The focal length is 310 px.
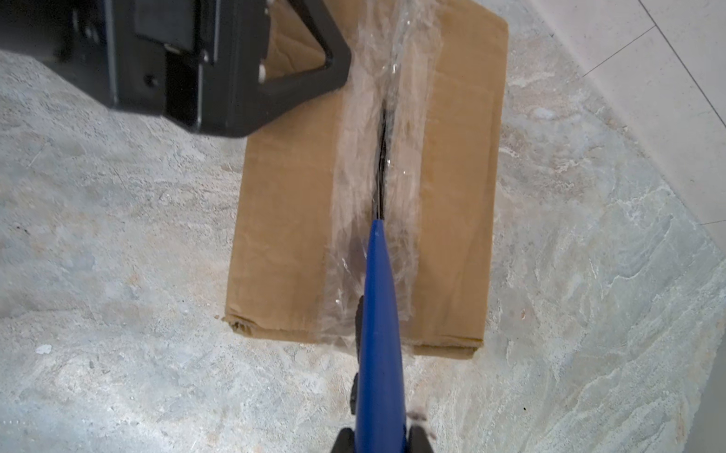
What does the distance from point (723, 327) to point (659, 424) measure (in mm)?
201

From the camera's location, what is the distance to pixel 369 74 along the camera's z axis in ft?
0.539

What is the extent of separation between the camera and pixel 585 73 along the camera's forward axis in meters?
0.464

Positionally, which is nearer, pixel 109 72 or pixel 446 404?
pixel 109 72

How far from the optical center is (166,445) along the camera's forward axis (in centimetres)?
24.1

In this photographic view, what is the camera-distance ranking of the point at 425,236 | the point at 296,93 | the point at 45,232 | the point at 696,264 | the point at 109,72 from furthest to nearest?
1. the point at 696,264
2. the point at 45,232
3. the point at 425,236
4. the point at 296,93
5. the point at 109,72

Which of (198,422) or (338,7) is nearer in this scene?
(338,7)

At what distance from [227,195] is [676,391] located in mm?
633

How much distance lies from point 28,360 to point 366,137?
290 mm

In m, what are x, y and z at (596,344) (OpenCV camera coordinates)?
(0.304, 0.145, 0.379)

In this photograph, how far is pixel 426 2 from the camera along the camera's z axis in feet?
0.581

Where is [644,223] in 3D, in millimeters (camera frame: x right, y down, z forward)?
(405, -2, 436)

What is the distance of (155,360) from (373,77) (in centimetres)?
25.8

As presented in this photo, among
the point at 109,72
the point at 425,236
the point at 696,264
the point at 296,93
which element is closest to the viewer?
the point at 109,72

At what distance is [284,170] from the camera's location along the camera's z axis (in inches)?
5.76

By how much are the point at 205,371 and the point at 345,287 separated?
0.191 meters

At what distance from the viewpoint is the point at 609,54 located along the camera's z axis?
0.434m

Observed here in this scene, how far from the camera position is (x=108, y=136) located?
27.2 cm

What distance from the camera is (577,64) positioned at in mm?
463

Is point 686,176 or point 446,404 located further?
point 686,176

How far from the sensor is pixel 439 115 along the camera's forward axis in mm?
171

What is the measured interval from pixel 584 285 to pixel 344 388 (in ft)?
1.083

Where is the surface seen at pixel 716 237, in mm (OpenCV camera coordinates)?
(580, 18, 491)
